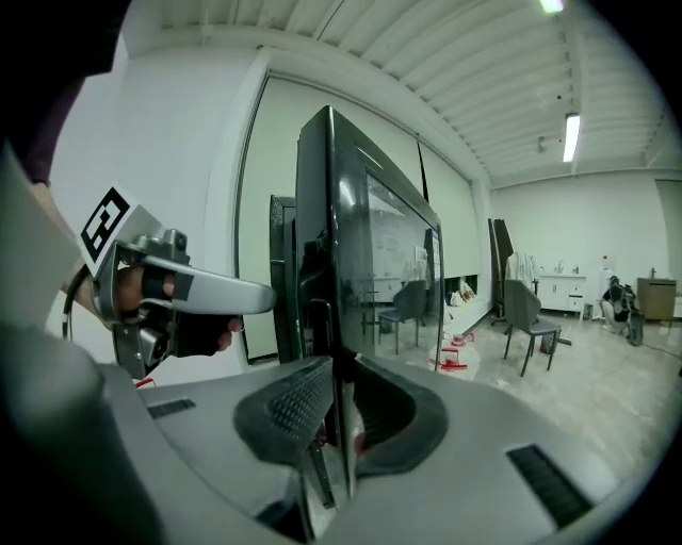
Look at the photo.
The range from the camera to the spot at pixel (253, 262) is 0.80 m.
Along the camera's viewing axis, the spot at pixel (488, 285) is 2.40 m out.
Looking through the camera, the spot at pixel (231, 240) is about 0.69 m away.
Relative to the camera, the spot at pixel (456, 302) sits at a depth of 1.93 m.
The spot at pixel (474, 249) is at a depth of 2.42 m.
